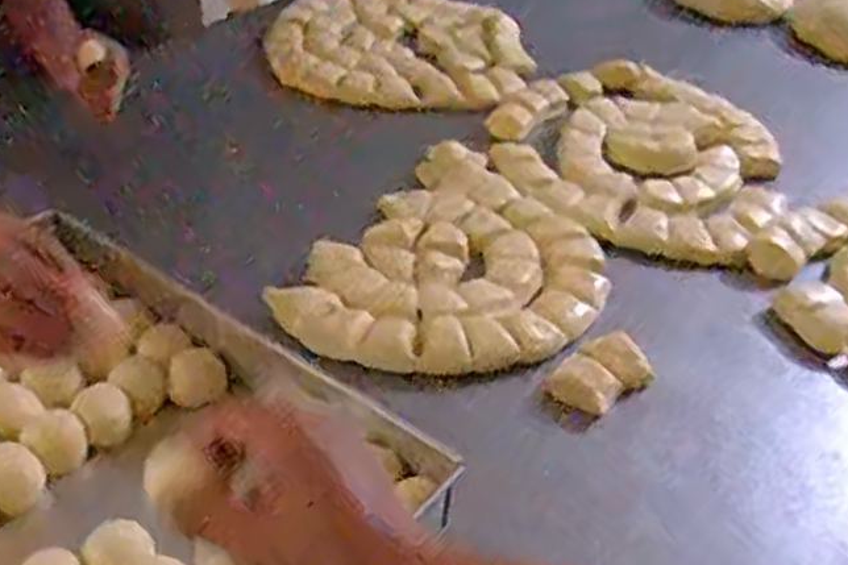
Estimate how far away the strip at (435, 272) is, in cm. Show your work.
Endpoints: (330, 358), (532, 195)
Actual span ≈ 22.1 cm
Span in the image = √((532 - 330)² + (358 - 195)²) = 260 px
Focal length ≈ 970 px
Depth = focal length · actual span / span in the image = 970 · 22.1 / 260 = 82.5 cm
